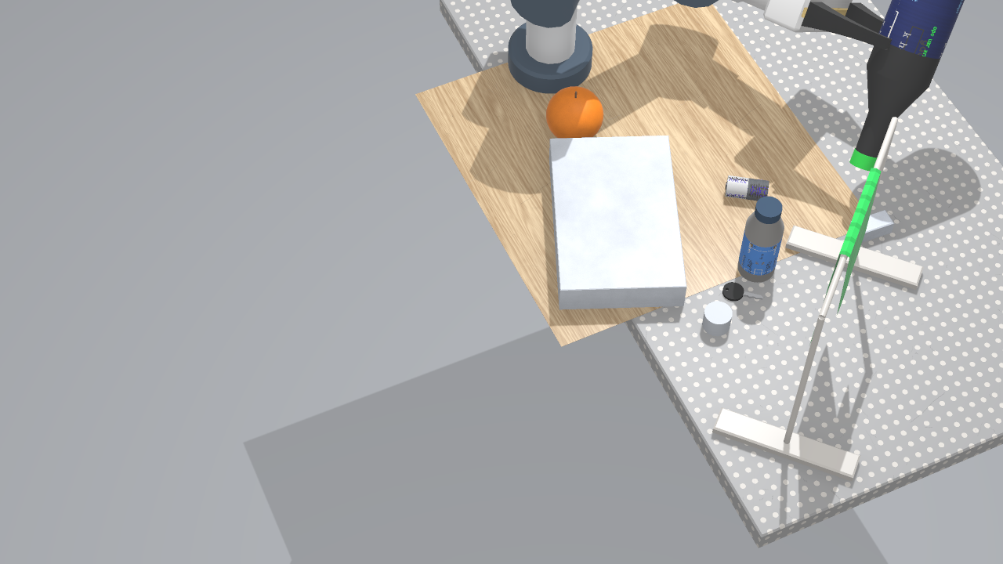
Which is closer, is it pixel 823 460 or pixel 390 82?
pixel 823 460

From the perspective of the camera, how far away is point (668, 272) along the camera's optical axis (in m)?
1.946

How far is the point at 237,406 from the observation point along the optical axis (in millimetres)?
2987

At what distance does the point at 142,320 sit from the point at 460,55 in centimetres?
87.4

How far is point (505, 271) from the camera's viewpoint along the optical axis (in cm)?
315.6

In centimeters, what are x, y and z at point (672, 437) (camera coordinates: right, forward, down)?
(30.0, 295.2, 27.2)

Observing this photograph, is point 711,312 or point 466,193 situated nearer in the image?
point 711,312

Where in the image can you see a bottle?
[762, 240]

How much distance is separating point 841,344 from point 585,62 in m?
0.496

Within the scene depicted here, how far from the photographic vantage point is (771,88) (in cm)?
216.2

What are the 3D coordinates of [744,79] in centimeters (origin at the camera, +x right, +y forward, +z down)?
(31.3, 217.1, -26.1)

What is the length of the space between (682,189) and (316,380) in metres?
1.137

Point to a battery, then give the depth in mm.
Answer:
(746, 188), 2039 mm

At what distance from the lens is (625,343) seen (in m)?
3.064

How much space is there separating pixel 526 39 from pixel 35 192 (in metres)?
1.468

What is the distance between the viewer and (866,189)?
1.735 m

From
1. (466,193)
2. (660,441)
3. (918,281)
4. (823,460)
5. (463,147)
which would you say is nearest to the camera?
(823,460)

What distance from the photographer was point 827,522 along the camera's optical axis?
2.858 m

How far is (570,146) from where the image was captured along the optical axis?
2054 mm
